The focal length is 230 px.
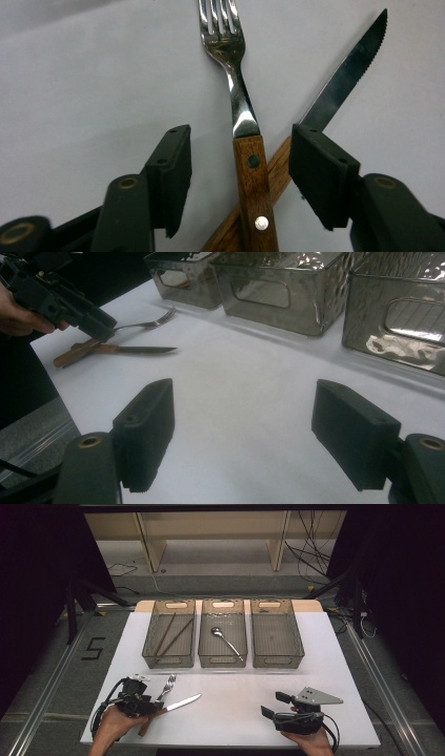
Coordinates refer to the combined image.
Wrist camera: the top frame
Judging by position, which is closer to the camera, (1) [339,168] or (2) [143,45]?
(1) [339,168]

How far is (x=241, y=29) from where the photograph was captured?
13.3 centimetres

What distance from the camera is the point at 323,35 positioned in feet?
0.472

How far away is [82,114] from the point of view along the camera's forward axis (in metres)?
0.114

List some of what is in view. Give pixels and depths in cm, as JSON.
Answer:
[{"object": "fork", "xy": [231, 48], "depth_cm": 13.0}, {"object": "wooden-handled steak knife", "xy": [348, 74], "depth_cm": 13.8}]

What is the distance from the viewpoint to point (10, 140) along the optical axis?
0.107 metres

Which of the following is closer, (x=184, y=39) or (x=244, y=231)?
(x=244, y=231)

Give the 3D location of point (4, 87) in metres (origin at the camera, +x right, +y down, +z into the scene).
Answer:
(-0.107, -0.019, 0.111)

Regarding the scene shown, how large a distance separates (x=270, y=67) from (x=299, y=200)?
0.253 feet

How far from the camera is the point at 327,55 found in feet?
0.465

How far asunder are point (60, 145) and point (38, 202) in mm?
27

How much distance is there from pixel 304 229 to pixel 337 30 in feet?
0.404

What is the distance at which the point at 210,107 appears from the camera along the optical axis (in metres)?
0.125

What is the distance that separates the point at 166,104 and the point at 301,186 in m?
0.077

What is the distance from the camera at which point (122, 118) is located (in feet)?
0.383

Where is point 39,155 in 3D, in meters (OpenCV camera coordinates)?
(-0.087, 0.014, 0.108)

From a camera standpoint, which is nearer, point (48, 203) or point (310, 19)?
point (48, 203)

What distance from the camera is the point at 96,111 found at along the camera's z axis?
0.115 meters
